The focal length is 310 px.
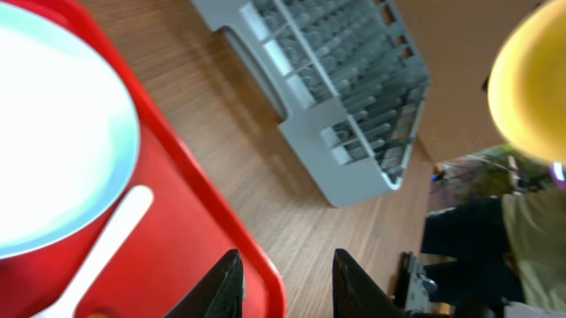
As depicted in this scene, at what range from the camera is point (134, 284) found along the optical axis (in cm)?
25.7

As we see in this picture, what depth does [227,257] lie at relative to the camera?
0.279ft

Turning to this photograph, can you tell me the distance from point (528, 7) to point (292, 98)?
0.589 m

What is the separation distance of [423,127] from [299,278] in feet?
2.103

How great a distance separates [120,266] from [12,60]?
18.1cm

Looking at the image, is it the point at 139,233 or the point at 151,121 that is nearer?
the point at 139,233

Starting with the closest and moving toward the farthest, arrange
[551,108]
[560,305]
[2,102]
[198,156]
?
[551,108] < [2,102] < [198,156] < [560,305]

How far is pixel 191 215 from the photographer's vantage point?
1.022ft

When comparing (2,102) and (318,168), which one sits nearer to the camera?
(2,102)

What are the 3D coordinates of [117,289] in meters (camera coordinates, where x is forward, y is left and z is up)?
(0.247, 0.132, -0.104)

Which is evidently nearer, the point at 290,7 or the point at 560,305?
the point at 290,7

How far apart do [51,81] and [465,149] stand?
0.905 meters

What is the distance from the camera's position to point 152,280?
0.268 m

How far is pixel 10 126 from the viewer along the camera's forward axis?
0.748 ft

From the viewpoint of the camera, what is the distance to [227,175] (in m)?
0.360

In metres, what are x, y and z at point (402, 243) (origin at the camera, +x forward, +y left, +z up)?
(0.611, -0.239, -0.169)

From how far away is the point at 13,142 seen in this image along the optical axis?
0.226 meters

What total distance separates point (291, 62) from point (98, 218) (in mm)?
270

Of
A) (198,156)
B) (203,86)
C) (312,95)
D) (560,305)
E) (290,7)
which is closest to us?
(198,156)

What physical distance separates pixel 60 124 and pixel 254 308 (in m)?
0.253

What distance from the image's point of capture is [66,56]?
0.264 meters

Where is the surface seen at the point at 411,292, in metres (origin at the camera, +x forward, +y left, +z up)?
(0.523, -0.221, -0.230)

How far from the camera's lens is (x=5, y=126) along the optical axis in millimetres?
226
